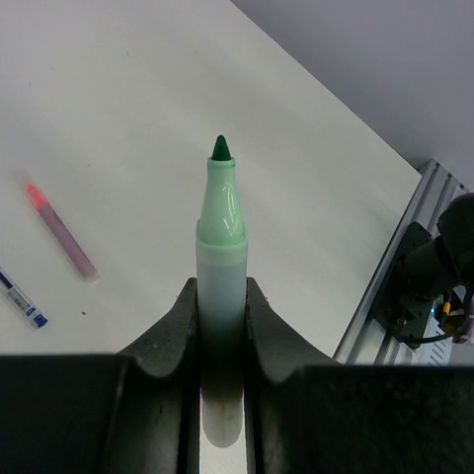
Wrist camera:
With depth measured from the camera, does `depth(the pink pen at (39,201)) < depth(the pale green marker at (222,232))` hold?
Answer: no
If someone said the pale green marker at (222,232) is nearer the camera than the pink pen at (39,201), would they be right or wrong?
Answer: right
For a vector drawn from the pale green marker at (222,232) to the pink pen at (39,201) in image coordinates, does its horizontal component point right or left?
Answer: left
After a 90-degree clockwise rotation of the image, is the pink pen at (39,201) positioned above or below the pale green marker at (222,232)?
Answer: above
